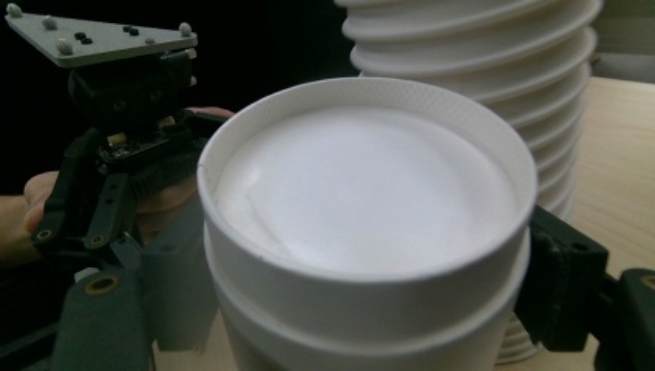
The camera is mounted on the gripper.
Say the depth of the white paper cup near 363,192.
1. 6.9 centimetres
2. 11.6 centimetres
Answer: 1. 6.9 centimetres
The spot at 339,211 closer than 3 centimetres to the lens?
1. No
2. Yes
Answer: 1. No
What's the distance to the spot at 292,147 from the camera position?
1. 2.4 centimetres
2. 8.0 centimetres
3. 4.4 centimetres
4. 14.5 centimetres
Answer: 2. 8.0 centimetres
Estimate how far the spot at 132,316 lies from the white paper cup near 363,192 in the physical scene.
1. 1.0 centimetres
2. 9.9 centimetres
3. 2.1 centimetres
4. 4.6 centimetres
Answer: 4. 4.6 centimetres
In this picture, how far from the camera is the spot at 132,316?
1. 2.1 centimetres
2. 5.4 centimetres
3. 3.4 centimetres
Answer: 2. 5.4 centimetres
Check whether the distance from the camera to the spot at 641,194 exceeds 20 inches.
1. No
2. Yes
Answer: 1. No
